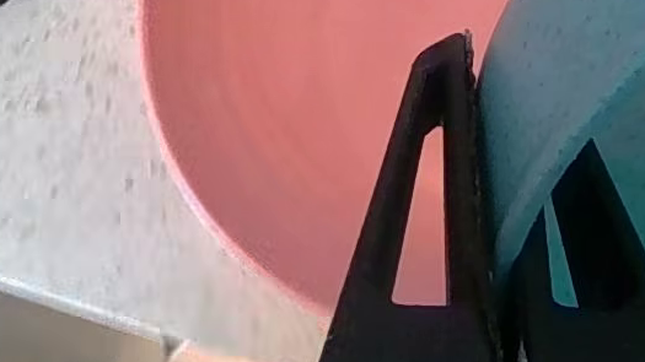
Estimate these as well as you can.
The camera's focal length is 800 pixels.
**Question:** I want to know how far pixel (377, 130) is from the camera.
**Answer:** 238 millimeters

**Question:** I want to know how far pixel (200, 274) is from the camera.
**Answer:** 280 millimeters

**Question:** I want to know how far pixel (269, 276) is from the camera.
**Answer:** 238 millimeters

